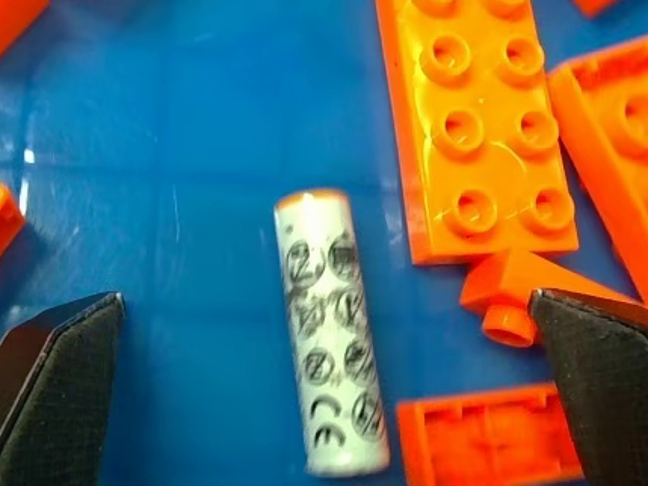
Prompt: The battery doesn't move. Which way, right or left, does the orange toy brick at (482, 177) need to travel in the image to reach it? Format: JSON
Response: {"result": "left"}

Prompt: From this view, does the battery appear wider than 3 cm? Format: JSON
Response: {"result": false}

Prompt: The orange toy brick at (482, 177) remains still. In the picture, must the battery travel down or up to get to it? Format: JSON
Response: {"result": "up"}

